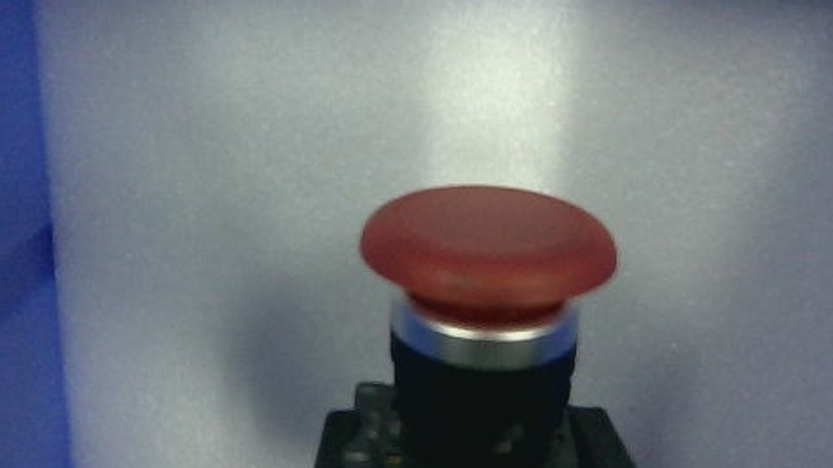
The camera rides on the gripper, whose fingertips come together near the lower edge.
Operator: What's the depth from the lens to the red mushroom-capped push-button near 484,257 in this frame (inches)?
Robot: 4.8in
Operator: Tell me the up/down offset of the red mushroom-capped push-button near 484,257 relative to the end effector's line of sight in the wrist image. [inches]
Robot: 1.9in up
